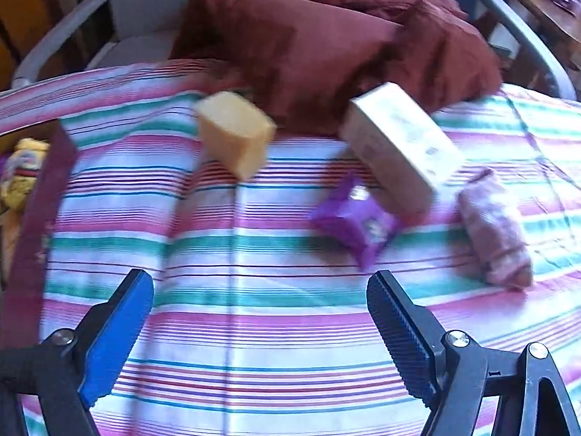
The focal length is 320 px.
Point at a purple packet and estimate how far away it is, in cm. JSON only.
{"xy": [355, 227], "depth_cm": 21.7}
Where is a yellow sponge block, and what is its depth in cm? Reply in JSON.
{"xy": [236, 135], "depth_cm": 23.4}
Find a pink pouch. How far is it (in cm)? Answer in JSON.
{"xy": [496, 232], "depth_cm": 19.3}
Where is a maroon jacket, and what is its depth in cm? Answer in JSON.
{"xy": [333, 44], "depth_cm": 28.7}
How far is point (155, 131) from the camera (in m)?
0.321
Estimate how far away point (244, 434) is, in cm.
16.1
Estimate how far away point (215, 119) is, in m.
0.245
